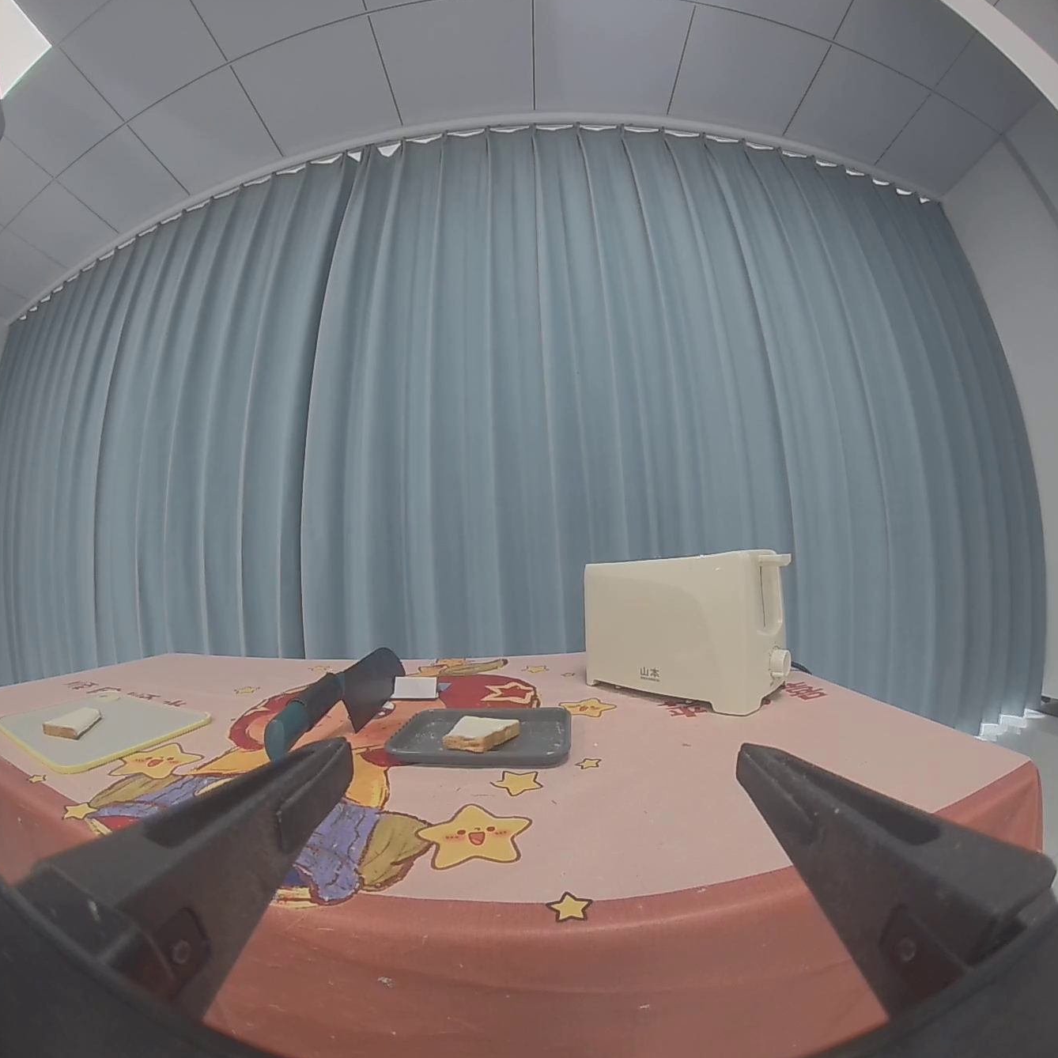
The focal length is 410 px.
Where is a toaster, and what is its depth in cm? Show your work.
Location: (698, 624)
Edge pixels: (687, 556), (688, 699)
Apparent span = √((688 - 687)² + (699 - 556)²) = 143 px
Real span ≈ 14.9 cm
Depth = focal length · real span / apparent span = 410 · 14.9 / 143 = 42.7 cm
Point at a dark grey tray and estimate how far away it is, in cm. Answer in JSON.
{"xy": [545, 750], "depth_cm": 32.2}
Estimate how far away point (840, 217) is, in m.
1.312
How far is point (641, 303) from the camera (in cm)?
129.1
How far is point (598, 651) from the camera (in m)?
0.506
